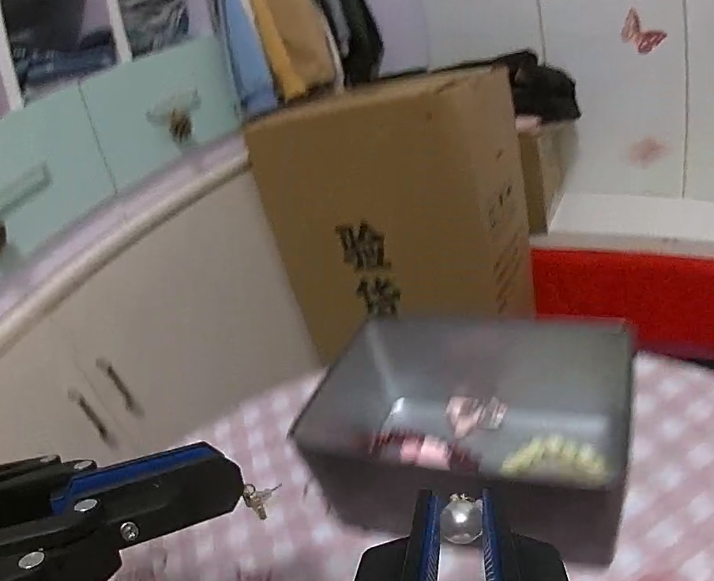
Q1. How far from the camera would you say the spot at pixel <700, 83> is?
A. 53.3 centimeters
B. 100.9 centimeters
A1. B

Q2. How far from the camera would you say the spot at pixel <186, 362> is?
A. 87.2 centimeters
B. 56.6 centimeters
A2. A

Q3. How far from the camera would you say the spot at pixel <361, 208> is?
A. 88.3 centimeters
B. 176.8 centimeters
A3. A

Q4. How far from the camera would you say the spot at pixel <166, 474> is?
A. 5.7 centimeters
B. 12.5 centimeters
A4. B

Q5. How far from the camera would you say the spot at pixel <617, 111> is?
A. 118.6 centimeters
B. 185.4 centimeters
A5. A

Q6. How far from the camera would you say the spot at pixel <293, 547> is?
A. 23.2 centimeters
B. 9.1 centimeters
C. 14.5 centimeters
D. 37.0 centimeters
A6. A

